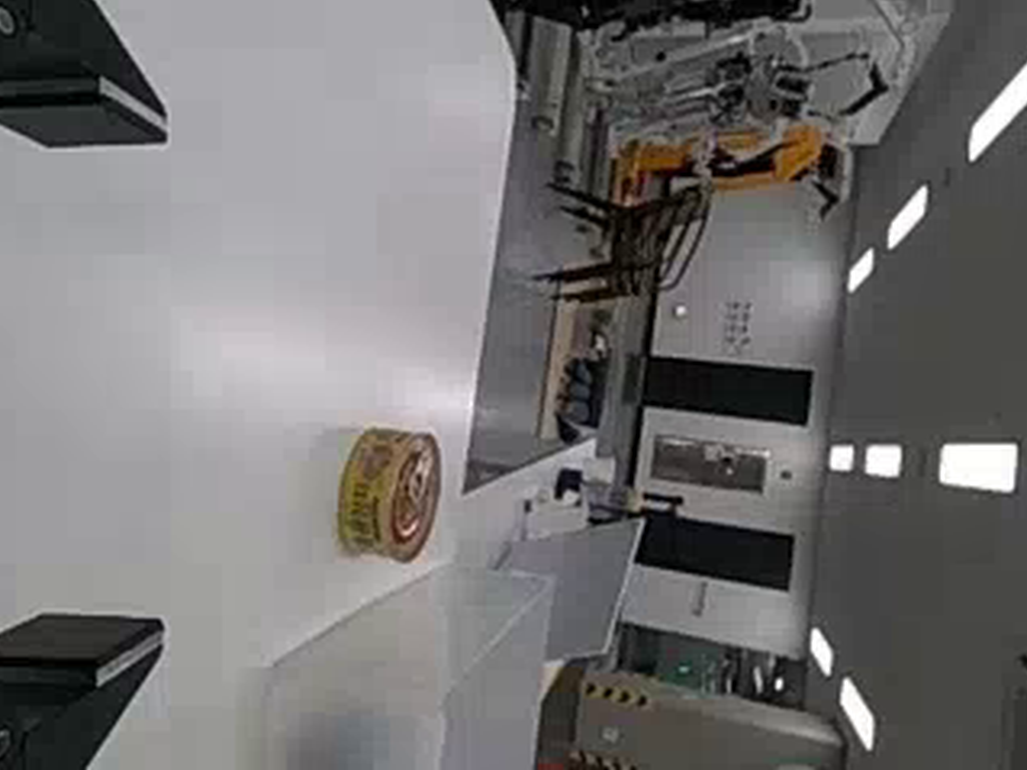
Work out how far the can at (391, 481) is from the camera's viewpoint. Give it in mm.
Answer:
That's 377 mm.
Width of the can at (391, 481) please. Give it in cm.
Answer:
Somewhere near 5.7 cm.
